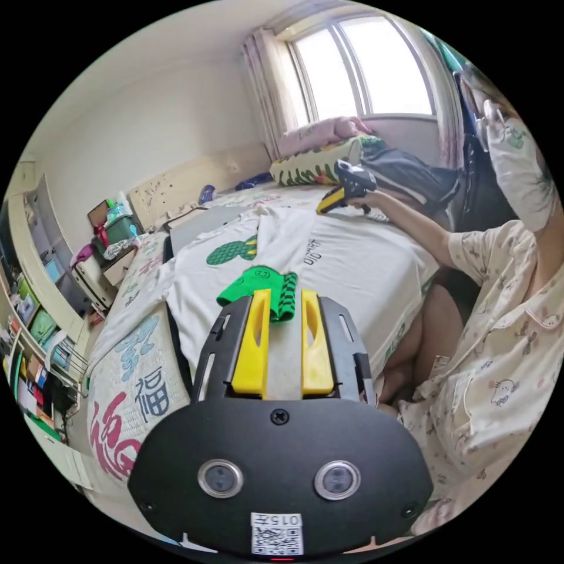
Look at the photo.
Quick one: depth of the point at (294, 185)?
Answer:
It's 143.6 centimetres away.
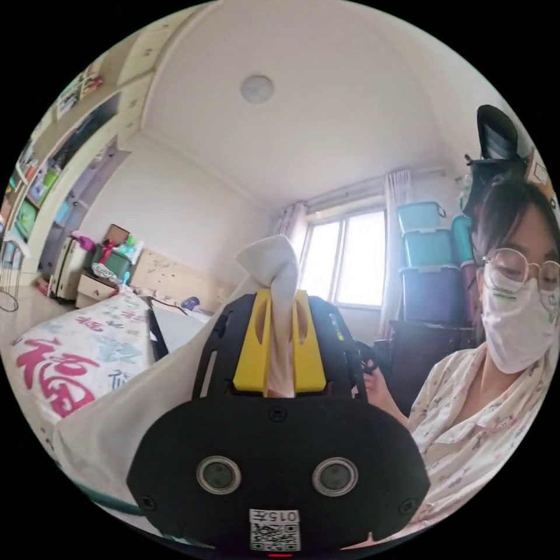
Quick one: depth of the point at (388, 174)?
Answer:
It's 215.0 centimetres away.
